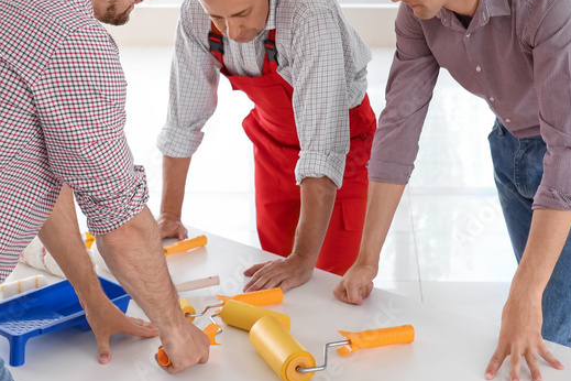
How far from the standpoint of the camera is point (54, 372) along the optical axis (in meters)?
1.61

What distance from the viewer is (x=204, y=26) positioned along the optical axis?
2.40 metres

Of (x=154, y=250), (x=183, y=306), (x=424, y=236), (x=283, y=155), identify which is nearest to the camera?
(x=154, y=250)

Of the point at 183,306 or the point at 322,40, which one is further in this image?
the point at 322,40

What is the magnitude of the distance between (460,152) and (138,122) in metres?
2.13

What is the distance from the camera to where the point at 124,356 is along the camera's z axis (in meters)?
1.67

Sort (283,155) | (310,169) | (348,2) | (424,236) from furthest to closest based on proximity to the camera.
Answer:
(348,2), (424,236), (283,155), (310,169)

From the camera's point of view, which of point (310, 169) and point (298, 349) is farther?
point (310, 169)

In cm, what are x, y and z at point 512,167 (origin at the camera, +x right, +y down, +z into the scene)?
(53, -5, 214)

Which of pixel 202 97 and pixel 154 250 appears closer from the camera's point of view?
pixel 154 250

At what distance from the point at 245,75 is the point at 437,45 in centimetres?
64

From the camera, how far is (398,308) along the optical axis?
6.02 ft

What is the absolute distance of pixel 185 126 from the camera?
244cm

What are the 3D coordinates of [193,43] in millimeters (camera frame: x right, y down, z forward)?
(-250, -397, 2428)

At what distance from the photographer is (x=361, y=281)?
1.88 m

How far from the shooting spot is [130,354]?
1.68 m

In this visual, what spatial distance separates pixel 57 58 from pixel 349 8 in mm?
8038

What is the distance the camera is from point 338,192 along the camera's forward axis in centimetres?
262

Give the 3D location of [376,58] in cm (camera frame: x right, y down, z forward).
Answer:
(85, -123, 848)

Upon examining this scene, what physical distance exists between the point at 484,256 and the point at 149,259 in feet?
8.84

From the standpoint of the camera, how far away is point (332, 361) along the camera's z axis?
64.0 inches

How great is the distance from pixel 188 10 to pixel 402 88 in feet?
2.20

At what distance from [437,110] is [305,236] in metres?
4.82
